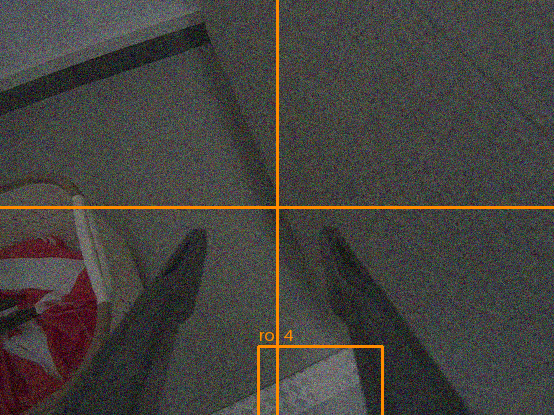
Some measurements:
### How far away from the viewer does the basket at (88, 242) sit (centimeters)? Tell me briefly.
Maybe 24.0cm.

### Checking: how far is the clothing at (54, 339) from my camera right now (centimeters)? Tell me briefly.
Somewhere near 27.4cm.

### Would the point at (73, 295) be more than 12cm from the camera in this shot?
yep

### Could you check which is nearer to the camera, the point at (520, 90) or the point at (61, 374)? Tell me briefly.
The point at (520, 90) is closest.

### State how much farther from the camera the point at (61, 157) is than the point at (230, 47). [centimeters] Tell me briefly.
I'd say 20.5cm.

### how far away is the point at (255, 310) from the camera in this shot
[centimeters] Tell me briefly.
About 36.2cm from the camera.

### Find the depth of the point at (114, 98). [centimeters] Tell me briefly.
The point at (114, 98) sits about 52.1cm away.

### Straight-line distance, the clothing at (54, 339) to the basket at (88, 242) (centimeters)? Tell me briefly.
~13.4cm

